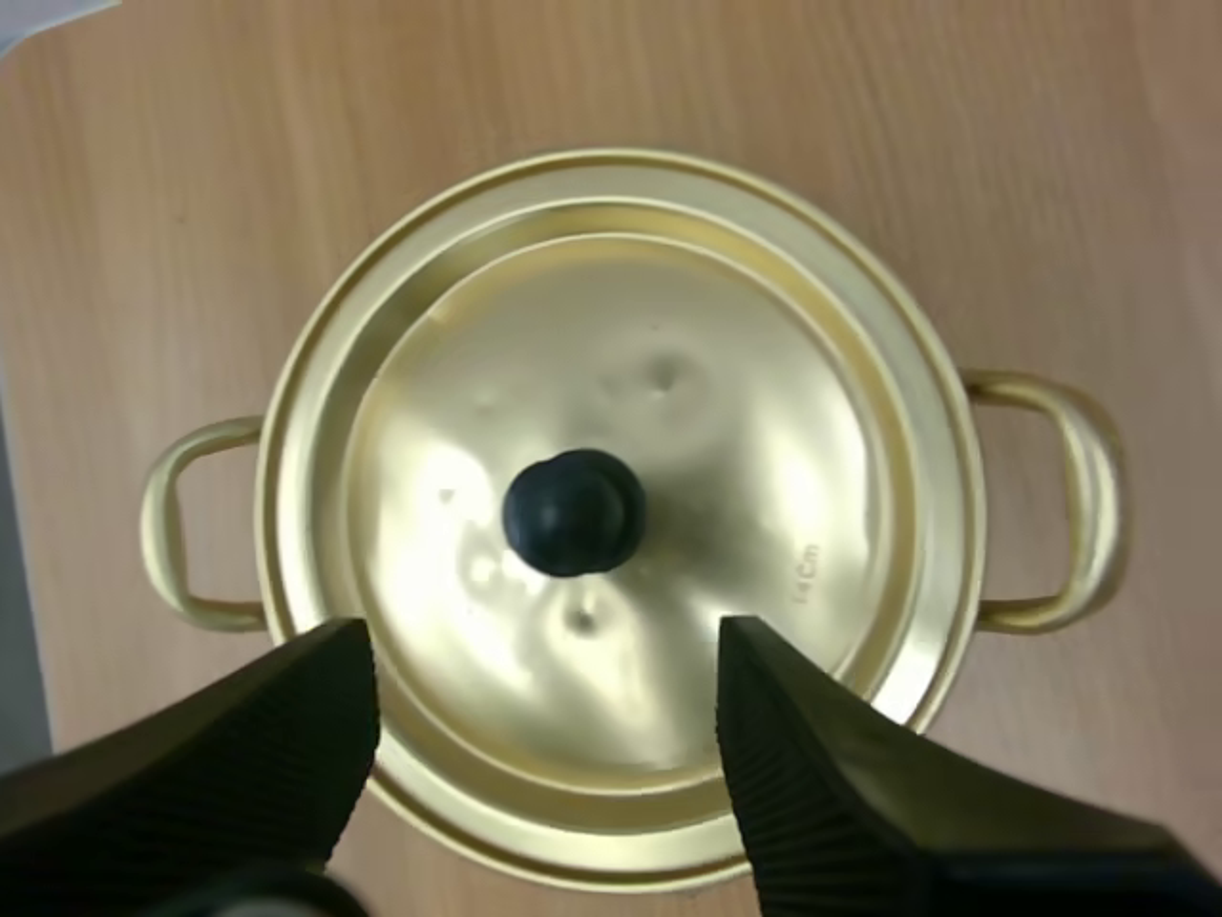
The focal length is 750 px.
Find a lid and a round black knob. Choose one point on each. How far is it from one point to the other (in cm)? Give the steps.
Lid: pixel (652, 319), depth ≈ 17.2 cm
Round black knob: pixel (575, 507), depth ≈ 14.6 cm
Difference across the image ≈ 4.4 cm
Depth difference = 17.2 − 14.6 = 2.6 cm
Straight-line distance = √(difference across the image² + depth difference²) = √(4.4² + 2.6²) = 5.1 cm
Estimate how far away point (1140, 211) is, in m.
0.216
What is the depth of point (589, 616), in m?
0.171
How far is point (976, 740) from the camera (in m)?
0.226
